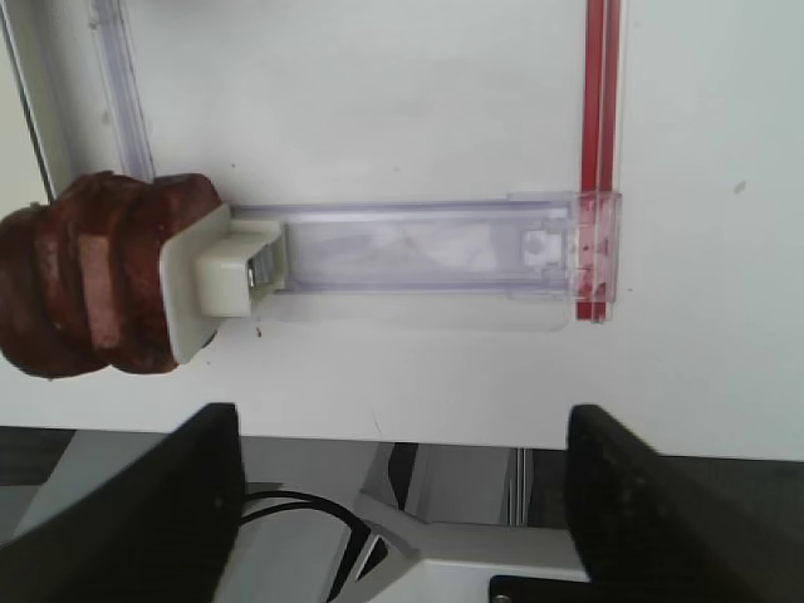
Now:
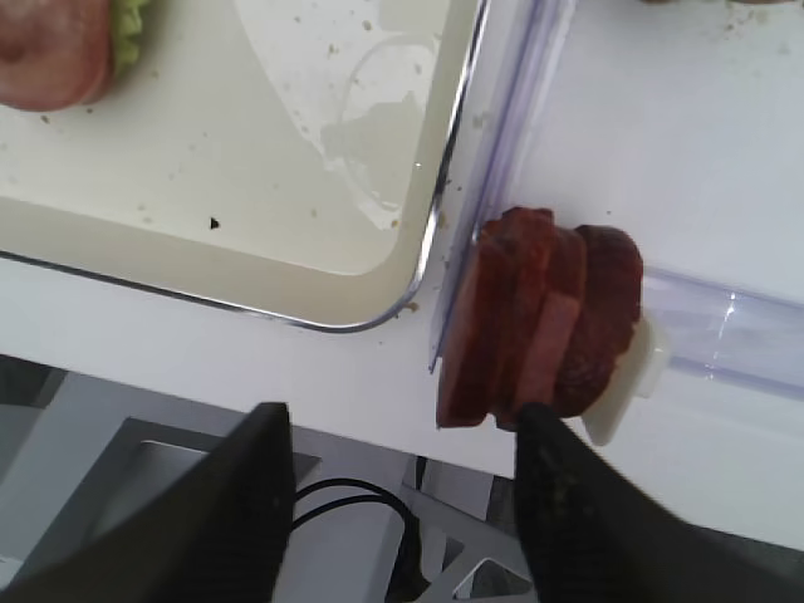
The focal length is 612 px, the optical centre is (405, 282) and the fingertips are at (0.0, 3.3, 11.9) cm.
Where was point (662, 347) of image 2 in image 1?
[239, 262]
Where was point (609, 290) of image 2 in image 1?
[148, 222]
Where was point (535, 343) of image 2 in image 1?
[86, 285]
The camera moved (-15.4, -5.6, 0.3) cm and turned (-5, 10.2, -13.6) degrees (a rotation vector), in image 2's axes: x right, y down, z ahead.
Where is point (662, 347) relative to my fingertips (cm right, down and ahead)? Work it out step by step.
Same point in image 1: (239, 262)
Lens distortion: small
Corrected for the turn = (239, 262) rotated by (5, -10.2, 13.6) degrees = (130, 150)
Disparity in x = 130 - 662 = -532 px
Pixels from centre = 130 - 405 = -275 px
Depth = (focal length × move right - pixels from centre × move ahead) / disparity = (612 × (-15.4) - (-275) × 0.3) / (-532) = (-9424.8 - (-82.5)) / (-532) = -9342.3 / (-532) = 17.6 cm
Right of the camera = (x - centre x) × depth / focal length = (662 - 405) × 17.6 / 612 = 7.4 cm
Down from the camera = (y - centre y) × depth / focal length = (347 - 282) × 17.6 / 612 = 1.9 cm
From the fingertips = (right, down, depth) - fingertips = (7.4, 1.9, 17.6) - (0.0, 3.3, 11.9) = (7.4, -1.4, 5.7) cm
Would the fingertips close on that exact spot? no
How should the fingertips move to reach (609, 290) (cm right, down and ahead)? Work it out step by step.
Same point in image 1: (148, 222)
Lens distortion: small
Corrected for the turn = (148, 222) rotated by (5, -10.2, 13.6) degrees = (34, 79)
Disparity in x = 34 - 609 = -575 px
Pixels from centre = 34 - 405 = -371 px
Depth = (focal length × move right - pixels from centre × move ahead) / disparity = (612 × (-15.4) - (-371) × 0.3) / (-575) = (-9424.8 - (-111.3)) / (-575) = -9313.5 / (-575) = 16.2 cm
Right of the camera = (x - centre x) × depth / focal length = (609 - 405) × 16.2 / 612 = 5.4 cm
Down from the camera = (y - centre y) × depth / focal length = (290 - 282) × 16.2 / 612 = 0.2 cm
From the fingertips = (right, down, depth) - fingertips = (5.4, 0.2, 16.2) - (0.0, 3.3, 11.9) = (5.4, -3.1, 4.3) cm
Would the fingertips close on that exact spot? no
